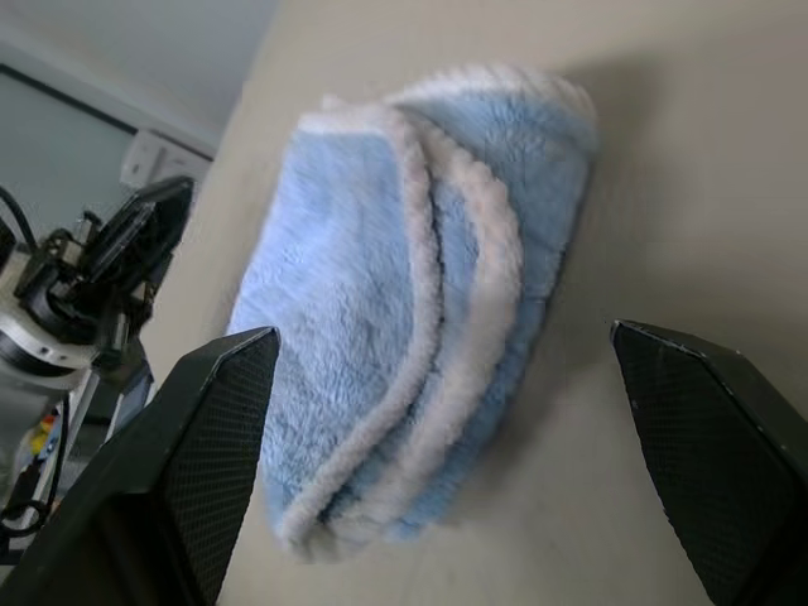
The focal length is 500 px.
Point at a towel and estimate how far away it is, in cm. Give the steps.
Position in the image: (402, 270)
Endpoints: (305, 557), (472, 67)
Apparent size = √((472 − 305)² + (557 − 67)²) = 518 px
True size ≈ 12.2 cm
Depth = focal length × true size / apparent size = 500 × 12.2 / 518 = 11.8 cm
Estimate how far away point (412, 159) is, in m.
0.11
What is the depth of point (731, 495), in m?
0.07
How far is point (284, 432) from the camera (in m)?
0.13
